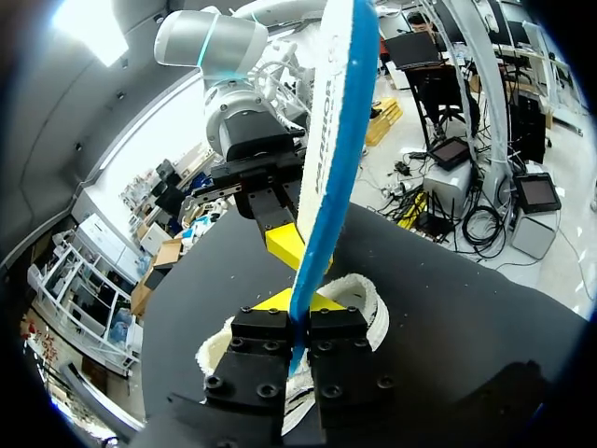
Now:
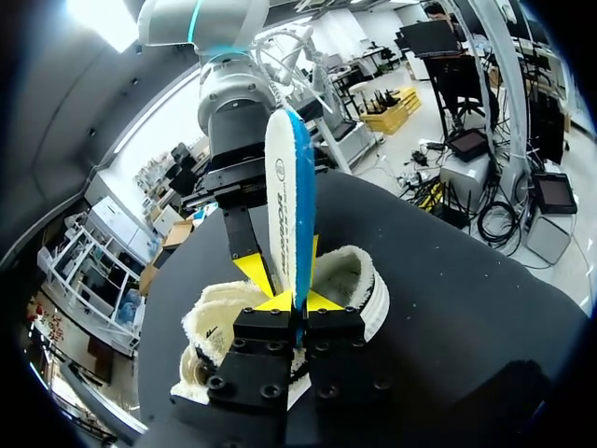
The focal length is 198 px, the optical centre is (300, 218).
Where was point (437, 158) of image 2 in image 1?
[420, 167]
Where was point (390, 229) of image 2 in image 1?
[380, 250]
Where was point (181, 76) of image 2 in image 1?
[165, 91]
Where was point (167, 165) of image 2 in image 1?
[152, 182]
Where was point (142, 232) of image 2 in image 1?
[129, 250]
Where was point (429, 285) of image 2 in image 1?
[418, 297]
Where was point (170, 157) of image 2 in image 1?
[155, 174]
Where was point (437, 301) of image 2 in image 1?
[425, 310]
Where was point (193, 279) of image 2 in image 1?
[193, 302]
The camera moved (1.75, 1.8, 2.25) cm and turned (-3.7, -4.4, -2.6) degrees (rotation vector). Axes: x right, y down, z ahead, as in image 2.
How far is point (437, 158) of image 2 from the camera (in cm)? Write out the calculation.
Same point in image 1: (420, 167)
Lens distortion: too large to triangulate
Depth by eye ≈ 122.0 cm
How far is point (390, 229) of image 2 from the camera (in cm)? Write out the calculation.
Same point in image 1: (380, 250)
Lens distortion: too large to triangulate
Depth by eye ≈ 20.6 cm
